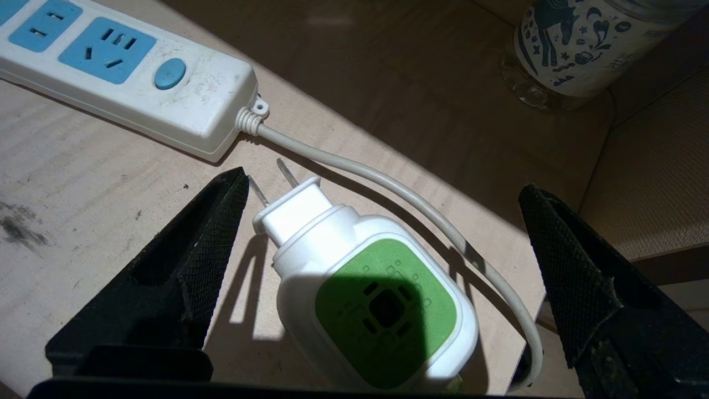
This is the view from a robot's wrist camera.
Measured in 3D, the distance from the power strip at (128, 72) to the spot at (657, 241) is 263 mm.
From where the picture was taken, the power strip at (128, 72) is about 184 mm away.
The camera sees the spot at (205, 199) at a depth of 95 mm.
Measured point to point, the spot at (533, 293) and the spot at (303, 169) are 152 mm apart.
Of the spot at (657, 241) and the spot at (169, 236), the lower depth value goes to the spot at (169, 236).
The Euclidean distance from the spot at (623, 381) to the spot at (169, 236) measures 101 mm.
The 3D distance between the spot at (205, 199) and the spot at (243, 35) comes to 188 mm.
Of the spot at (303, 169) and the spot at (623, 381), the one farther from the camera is the spot at (303, 169).
